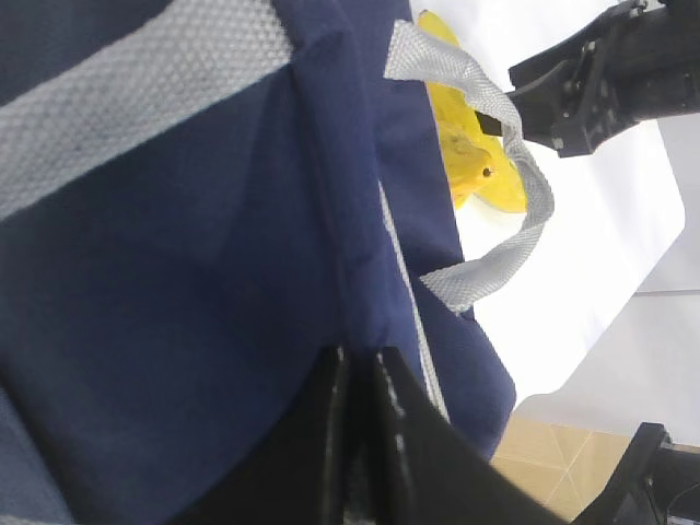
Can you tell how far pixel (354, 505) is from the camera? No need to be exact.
about 0.10 m
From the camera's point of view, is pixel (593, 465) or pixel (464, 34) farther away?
pixel (593, 465)
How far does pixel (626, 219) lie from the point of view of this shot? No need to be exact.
about 0.62 m
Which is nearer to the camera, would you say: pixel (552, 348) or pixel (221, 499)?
pixel (221, 499)
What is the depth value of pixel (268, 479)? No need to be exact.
about 0.07 m
